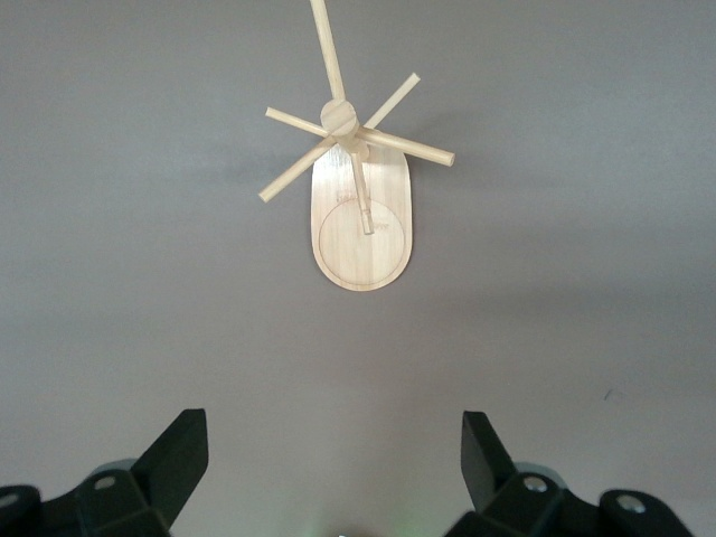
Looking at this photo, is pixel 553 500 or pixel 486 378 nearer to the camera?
pixel 553 500

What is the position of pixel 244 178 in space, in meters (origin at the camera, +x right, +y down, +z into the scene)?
(-0.162, -0.132, 0.601)

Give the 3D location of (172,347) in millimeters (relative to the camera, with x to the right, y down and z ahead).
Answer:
(-286, 112, 653)

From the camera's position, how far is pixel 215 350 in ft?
2.14

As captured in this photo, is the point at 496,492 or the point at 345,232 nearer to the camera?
the point at 496,492

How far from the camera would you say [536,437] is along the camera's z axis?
2.141ft

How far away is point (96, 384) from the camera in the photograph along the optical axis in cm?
67.1

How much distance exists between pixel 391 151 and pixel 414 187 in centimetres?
5.8

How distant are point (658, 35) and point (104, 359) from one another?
89.1 cm

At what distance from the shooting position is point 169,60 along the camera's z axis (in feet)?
1.89

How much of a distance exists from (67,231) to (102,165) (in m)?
0.11

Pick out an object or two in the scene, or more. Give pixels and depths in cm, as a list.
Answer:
- rack [360, 229]: 59.6 cm

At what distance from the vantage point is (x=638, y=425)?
0.64 meters

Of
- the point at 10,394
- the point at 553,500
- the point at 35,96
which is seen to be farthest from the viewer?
the point at 10,394

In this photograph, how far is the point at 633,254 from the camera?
59.5cm

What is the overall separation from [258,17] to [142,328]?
1.538 ft

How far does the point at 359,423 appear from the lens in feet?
2.17

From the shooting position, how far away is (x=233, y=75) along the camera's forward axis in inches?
22.66
